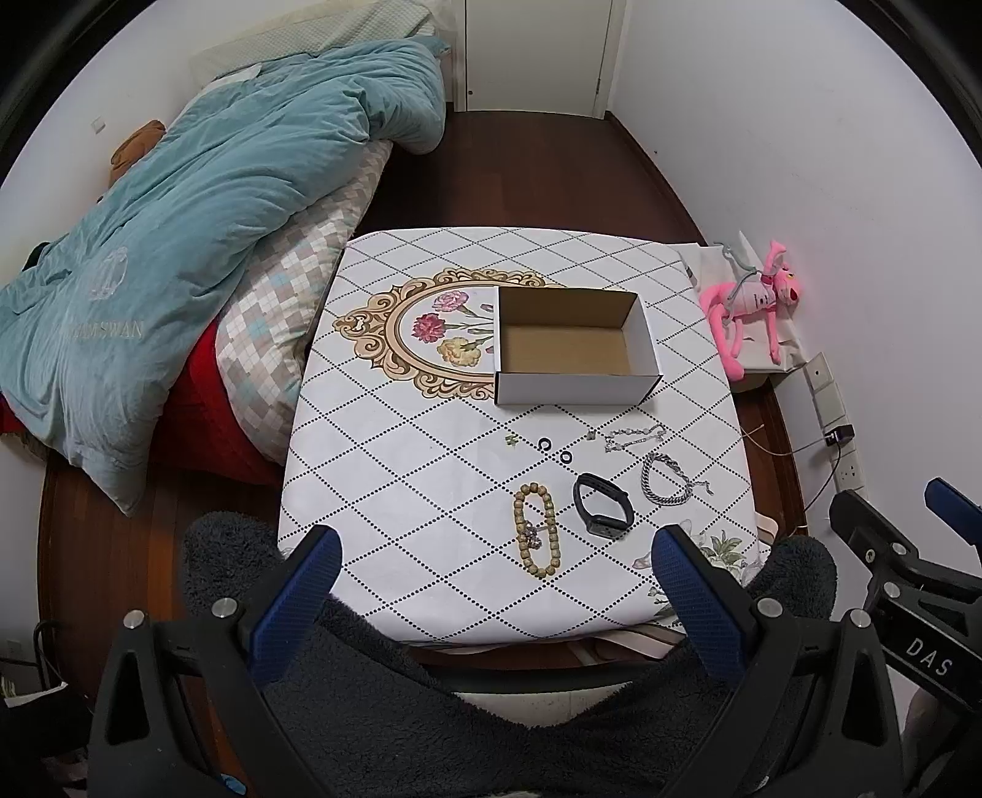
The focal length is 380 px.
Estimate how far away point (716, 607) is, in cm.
6.8
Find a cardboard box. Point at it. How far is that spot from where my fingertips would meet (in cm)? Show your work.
Where the fingertips would meet: pixel (493, 515), depth ≈ 13.1 cm
Cardboard box: pixel (574, 384), depth ≈ 39.0 cm
Forward = object depth − fingertip depth = 39.0 − 13.1 = 25.9 cm
Right of the fingertips ≈ 8.5 cm
Down from the fingertips ≈ -6.9 cm
Total distance = √(forward² + right² + down²) = √(25.9² + 8.5² + (-6.9)²) = 28.1 cm
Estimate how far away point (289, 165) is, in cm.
43.2
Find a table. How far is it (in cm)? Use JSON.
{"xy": [381, 344], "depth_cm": 46.4}
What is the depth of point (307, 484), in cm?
38.4
